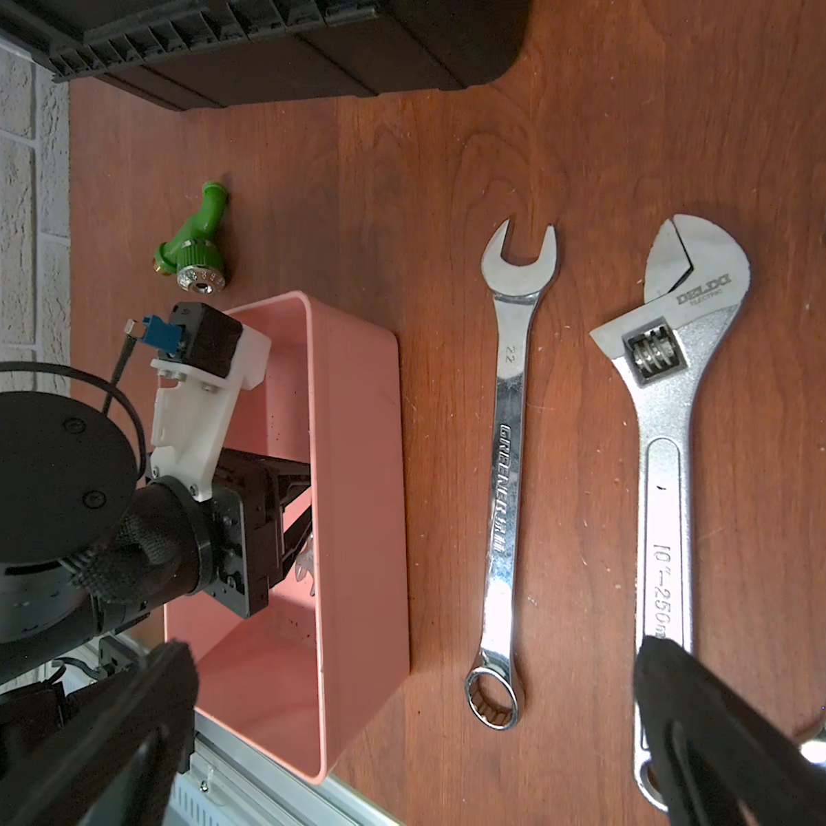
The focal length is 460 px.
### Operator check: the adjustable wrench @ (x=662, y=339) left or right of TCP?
Right.

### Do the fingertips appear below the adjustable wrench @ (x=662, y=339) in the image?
Yes.

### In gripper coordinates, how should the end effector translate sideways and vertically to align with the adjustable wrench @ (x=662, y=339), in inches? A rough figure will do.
Right 4 inches, up 1 inch.

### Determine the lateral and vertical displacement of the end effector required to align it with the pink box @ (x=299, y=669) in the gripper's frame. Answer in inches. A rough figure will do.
It's 3 inches left and 8 inches down in the gripper's frame.

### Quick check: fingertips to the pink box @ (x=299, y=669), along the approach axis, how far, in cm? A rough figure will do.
About 15 centimeters.

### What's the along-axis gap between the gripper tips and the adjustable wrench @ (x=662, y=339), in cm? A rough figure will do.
About 13 centimeters.

